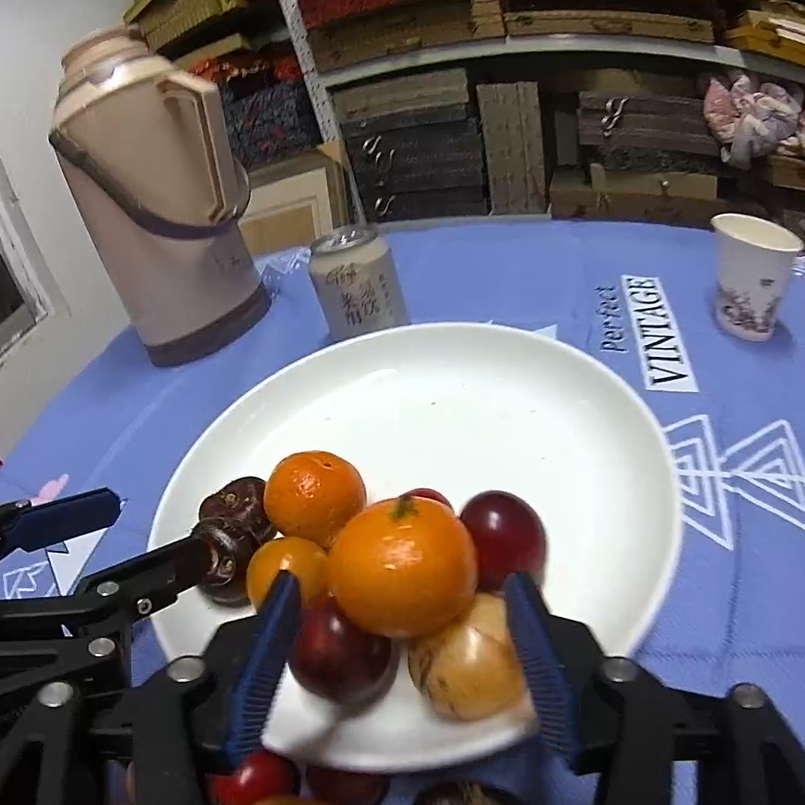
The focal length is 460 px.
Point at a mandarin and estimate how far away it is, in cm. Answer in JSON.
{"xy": [404, 566], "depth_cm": 12.7}
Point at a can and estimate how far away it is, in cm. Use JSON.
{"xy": [357, 284], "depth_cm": 31.4}
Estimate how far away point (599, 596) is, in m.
0.166
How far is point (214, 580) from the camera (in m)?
0.192
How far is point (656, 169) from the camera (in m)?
0.868
